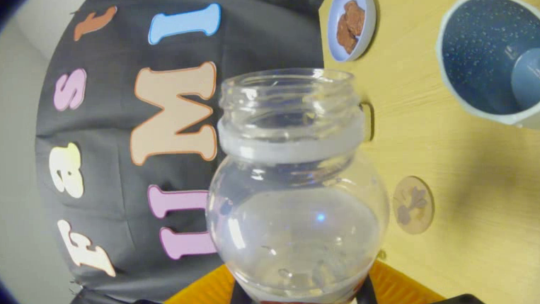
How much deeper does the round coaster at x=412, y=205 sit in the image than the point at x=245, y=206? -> Relative to the point at x=245, y=206, the round coaster at x=412, y=205 is further back by 17.9 centimetres.
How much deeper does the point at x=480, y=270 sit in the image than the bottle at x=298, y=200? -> Relative to the bottle at x=298, y=200, the point at x=480, y=270 is further back by 5.0 centimetres.
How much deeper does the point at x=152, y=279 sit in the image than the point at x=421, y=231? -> Relative to the point at x=421, y=231, the point at x=152, y=279 is further back by 49.1 centimetres.
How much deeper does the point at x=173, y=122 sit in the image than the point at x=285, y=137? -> Relative to the point at x=285, y=137, the point at x=173, y=122 is further back by 62.0 centimetres.
